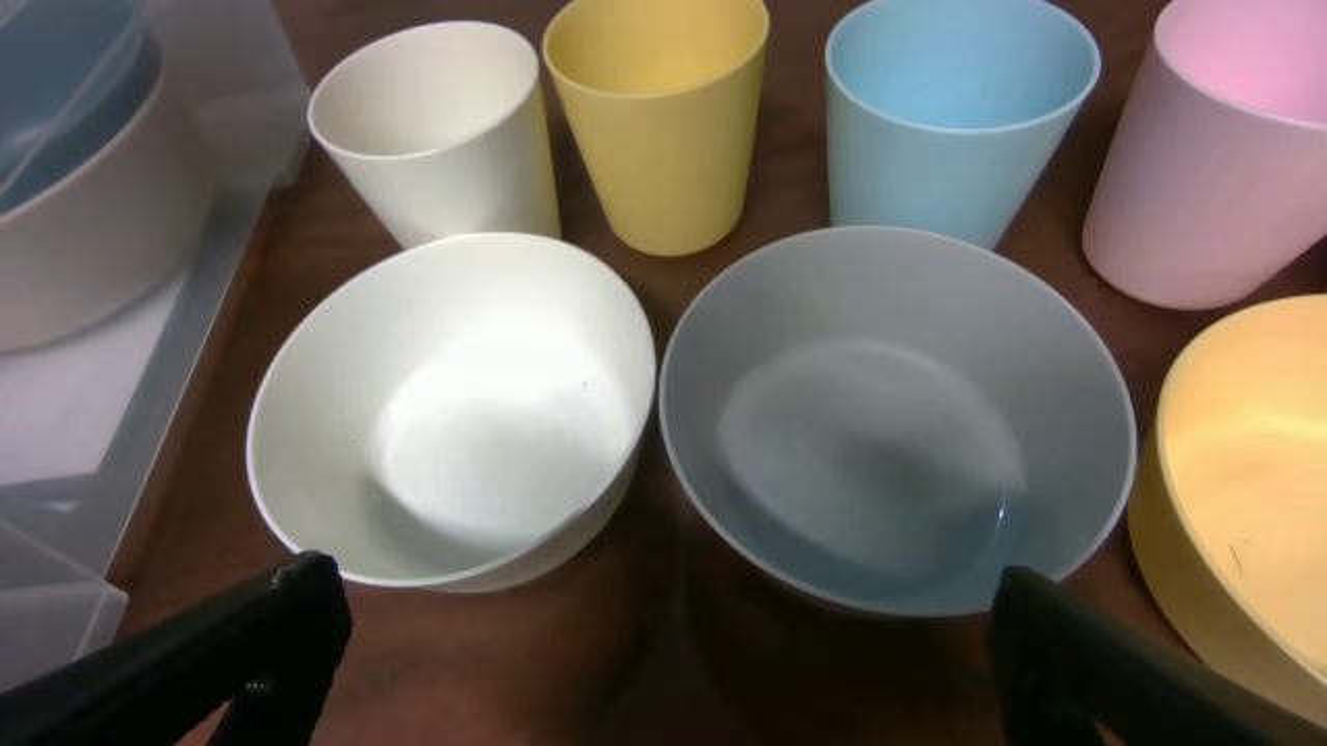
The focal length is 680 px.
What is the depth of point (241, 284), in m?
0.302
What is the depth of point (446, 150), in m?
0.205
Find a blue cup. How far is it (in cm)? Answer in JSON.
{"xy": [961, 73], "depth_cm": 23.2}
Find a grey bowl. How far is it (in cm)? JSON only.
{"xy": [896, 413], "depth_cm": 22.5}
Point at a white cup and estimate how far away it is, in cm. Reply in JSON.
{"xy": [426, 106], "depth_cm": 25.3}
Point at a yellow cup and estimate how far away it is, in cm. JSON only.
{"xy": [656, 63], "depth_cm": 26.4}
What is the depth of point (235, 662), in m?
0.074
